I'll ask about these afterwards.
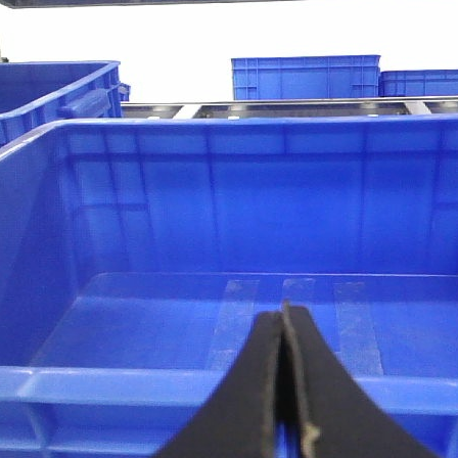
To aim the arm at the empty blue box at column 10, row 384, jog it 9 centimeters to the left and 4 centimeters down.
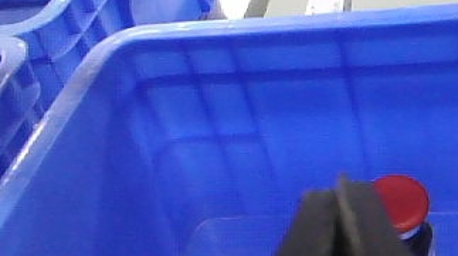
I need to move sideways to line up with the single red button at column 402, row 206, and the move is 4 centimeters to the right.
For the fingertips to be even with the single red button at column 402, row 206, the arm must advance 23 centimeters.
